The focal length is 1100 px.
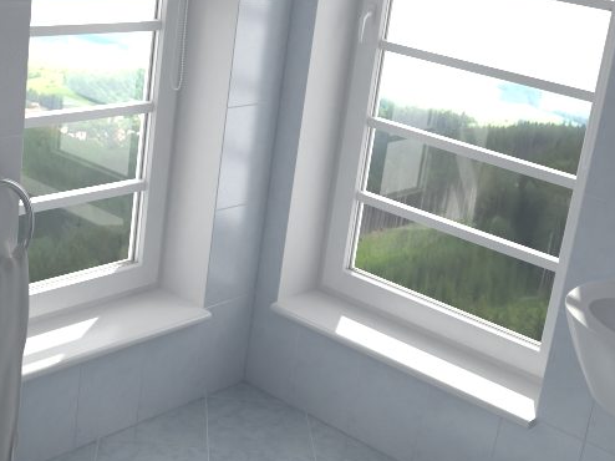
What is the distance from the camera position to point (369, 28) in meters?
3.51

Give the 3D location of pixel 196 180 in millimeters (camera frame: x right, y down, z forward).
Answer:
(-353, -160, 3484)

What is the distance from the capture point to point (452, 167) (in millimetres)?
3430

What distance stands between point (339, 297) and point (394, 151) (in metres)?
0.57

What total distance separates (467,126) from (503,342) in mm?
666

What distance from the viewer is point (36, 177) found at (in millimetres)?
3115

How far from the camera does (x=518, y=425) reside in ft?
10.5

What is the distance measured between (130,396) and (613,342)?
5.21ft

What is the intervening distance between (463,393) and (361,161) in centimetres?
84

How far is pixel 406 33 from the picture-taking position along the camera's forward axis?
3.45 m

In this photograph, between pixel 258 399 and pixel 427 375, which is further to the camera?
pixel 258 399

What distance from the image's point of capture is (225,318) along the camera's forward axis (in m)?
3.67

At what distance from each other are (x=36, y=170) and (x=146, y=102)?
17.1 inches

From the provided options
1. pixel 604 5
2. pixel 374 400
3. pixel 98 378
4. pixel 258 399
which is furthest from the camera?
pixel 258 399

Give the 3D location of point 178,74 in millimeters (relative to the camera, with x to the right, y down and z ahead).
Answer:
(-405, -491, 3444)

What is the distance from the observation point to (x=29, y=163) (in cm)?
308

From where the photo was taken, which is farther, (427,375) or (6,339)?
(427,375)

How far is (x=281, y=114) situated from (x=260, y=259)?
51 cm

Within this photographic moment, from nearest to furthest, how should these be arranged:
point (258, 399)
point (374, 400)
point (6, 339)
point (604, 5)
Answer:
point (6, 339)
point (604, 5)
point (374, 400)
point (258, 399)

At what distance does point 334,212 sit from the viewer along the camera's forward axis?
12.2 ft

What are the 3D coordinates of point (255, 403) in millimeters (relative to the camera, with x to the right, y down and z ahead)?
(-174, 577, 3722)

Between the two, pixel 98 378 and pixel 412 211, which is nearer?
pixel 98 378

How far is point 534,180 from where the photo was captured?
10.7ft
